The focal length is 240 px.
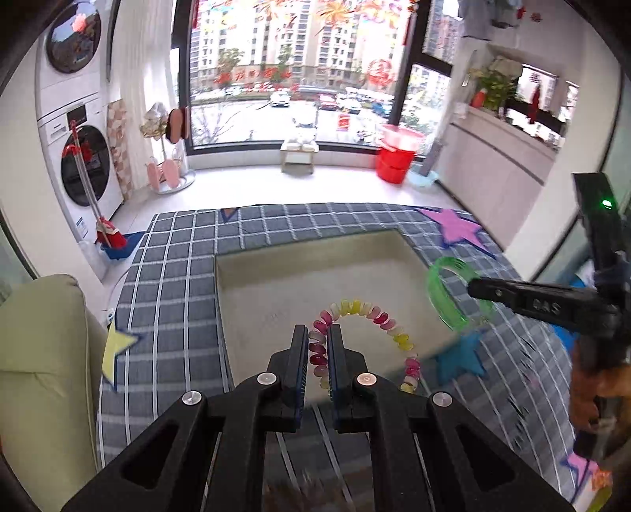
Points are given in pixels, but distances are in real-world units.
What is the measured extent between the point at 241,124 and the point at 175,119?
62.9cm

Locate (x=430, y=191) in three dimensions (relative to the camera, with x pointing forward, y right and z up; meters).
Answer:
(1.964, 1.022, 0.711)

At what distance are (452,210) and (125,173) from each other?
1970 millimetres

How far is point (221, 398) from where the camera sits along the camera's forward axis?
6.7 cm

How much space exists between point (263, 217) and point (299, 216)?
0.222 ft

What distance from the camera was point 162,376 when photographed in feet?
0.70

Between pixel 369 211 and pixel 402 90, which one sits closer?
pixel 369 211

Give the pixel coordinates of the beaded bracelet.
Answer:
(367, 311)

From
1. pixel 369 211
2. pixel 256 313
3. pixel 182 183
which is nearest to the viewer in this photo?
pixel 256 313

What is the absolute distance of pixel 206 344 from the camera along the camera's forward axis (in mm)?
254

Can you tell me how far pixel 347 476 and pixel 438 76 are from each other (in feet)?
8.38

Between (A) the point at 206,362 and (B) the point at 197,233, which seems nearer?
(A) the point at 206,362

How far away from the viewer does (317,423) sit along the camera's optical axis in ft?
0.69

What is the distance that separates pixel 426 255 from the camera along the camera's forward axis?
41.3 cm

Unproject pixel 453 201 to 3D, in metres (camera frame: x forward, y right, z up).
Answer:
(1.902, 1.222, 0.616)

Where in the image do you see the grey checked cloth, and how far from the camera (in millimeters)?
(178, 276), 316 millimeters

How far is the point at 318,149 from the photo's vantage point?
1719 mm

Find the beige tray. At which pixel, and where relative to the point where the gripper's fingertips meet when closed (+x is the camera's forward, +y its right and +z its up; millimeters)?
(276, 284), offset (195, -56, 15)

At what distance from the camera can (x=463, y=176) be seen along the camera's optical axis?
1.69 meters

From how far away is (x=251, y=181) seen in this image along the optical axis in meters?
1.66
